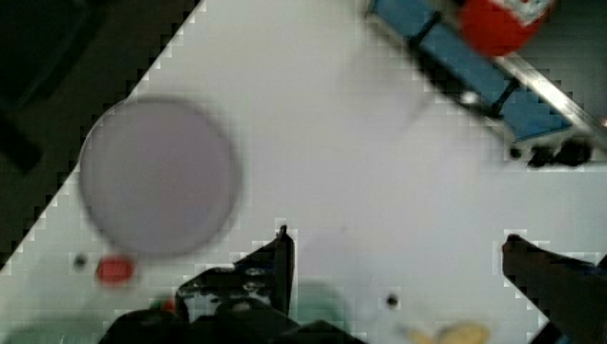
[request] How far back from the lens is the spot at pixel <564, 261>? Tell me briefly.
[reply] I'd say 13.5 centimetres.
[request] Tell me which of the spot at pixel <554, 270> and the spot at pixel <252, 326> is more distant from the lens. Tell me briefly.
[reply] My answer is the spot at pixel <554, 270>.
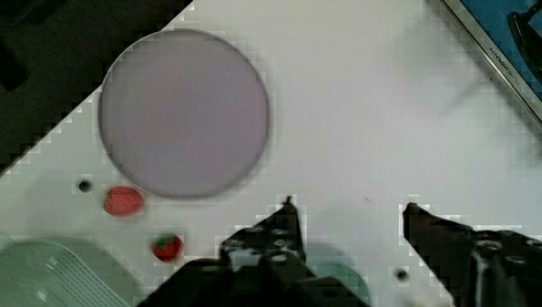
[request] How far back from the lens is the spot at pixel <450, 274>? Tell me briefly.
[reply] I'd say 14.1 centimetres.
